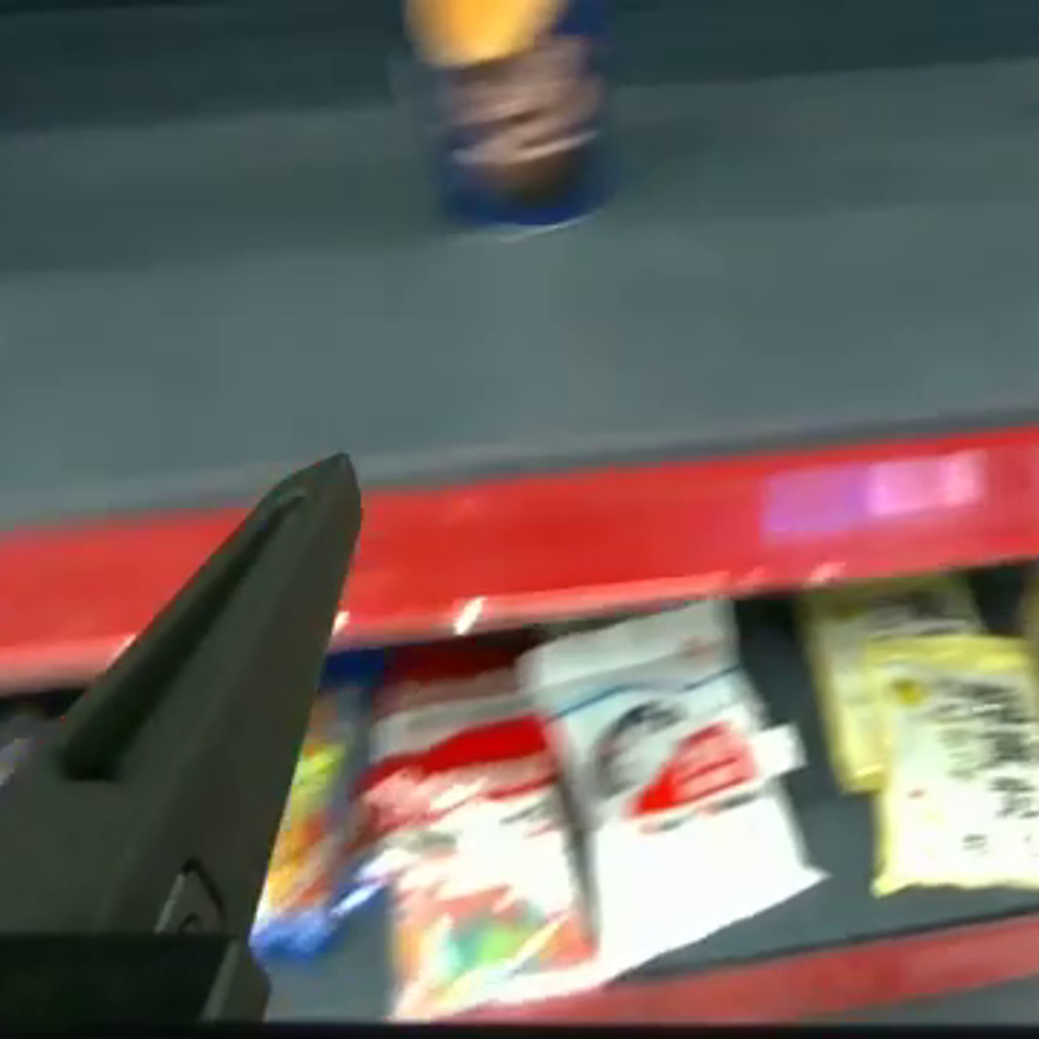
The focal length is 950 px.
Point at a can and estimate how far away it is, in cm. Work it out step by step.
Position in the image: (509, 53)
Endpoints: (434, 114), (601, 114)
Size in the image = 601 - 434 = 167 px
Actual size ≈ 6.2 cm
Depth = focal length · actual size / size in the image = 950 · 6.2 / 167 = 35.3 cm
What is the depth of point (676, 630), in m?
0.684
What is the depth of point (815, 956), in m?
0.590
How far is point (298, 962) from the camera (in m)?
0.573
